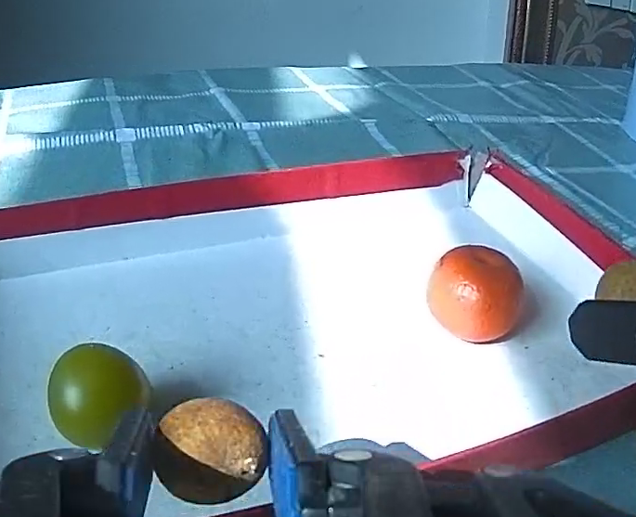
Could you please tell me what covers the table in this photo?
The table is covered with a blue-green cloth that has a pattern of white crossing lines.

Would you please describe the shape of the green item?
Round, slightly oval

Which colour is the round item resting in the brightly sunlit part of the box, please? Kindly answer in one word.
Orange

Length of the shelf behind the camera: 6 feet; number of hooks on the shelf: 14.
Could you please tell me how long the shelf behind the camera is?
The shelf behind the camera is 6 feet long.

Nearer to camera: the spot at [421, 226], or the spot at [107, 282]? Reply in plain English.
the spot at [107, 282]

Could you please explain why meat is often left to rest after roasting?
Resting lets the juices settle back through the meat, so fewer run out when it is carved.

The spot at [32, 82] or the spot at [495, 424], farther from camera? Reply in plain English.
The spot at [32, 82].

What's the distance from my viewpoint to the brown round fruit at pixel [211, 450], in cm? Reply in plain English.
Maybe 13.9 centimeters.

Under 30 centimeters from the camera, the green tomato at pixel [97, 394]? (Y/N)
Y.

